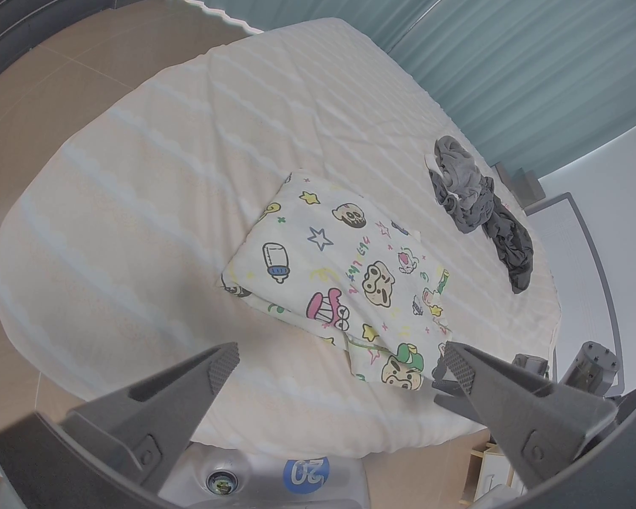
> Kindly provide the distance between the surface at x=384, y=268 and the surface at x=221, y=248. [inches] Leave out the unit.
7.2
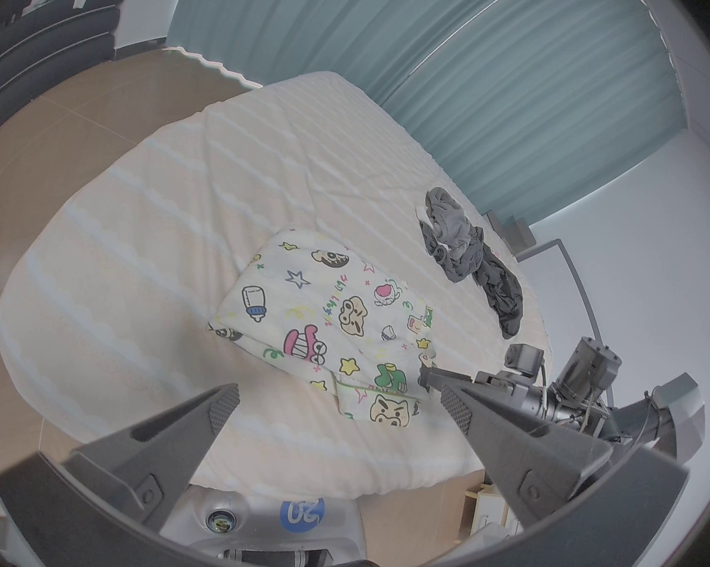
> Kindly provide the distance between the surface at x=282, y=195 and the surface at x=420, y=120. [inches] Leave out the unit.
55.8
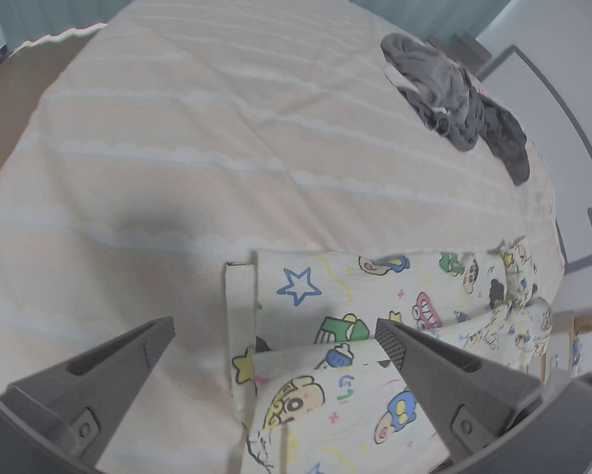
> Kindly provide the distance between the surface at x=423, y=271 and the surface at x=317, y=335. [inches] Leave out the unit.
5.5
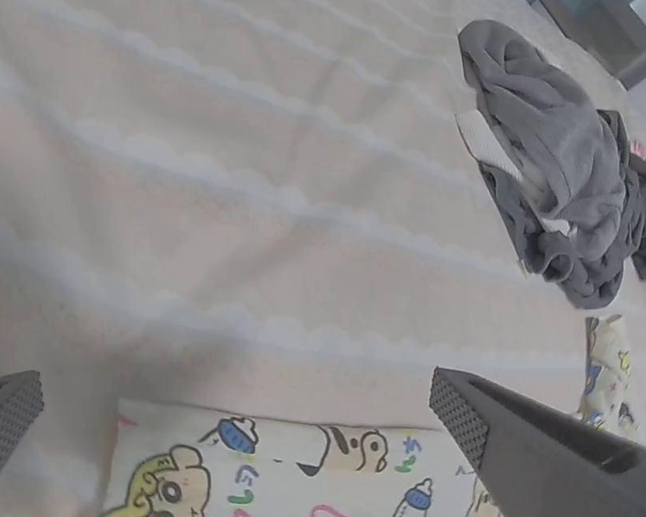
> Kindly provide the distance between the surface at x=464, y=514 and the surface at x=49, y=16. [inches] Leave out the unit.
15.3
